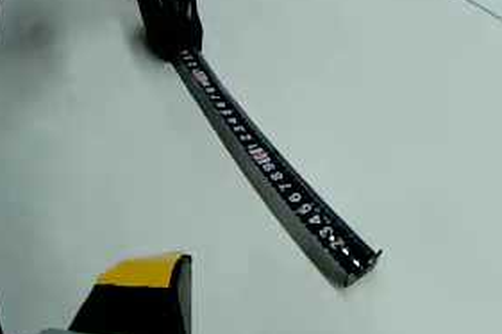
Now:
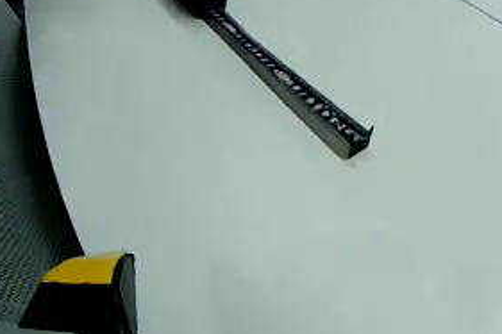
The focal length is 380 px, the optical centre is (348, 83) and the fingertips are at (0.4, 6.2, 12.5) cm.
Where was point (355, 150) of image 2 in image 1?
[355, 277]
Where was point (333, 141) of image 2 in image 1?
[321, 262]
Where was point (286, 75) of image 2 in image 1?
[265, 155]
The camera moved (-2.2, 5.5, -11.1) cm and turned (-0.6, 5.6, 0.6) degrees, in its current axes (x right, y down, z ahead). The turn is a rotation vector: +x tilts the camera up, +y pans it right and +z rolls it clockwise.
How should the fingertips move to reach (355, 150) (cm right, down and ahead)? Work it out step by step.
In image 1: (355, 277)
Lens distortion: too large to triangulate
Depth by eye ≈ 31.0 cm
Right of the camera = (x − centre x) × depth / focal length = (355 − 348) × 31.0 / 380 = 0.6 cm
Down from the camera = (y − centre y) × depth / focal length = (150 − 83) × 31.0 / 380 = 5.5 cm
From the fingertips = (right, down, depth) − fingertips = (0.6, 5.5, 31.0) − (0.4, 6.2, 12.5) = (0.2, -0.7, 18.5) cm
If I closed now, would that point be between the fingertips? no
